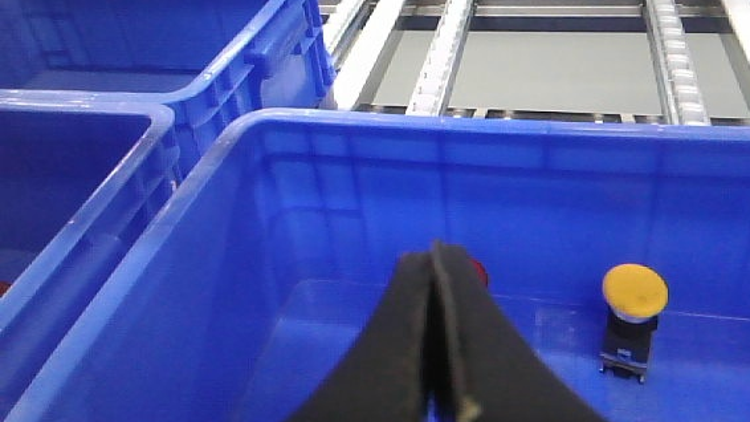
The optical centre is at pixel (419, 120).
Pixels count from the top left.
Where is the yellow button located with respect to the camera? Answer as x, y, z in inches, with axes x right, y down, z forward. [5.2, 4.1, 16.0]
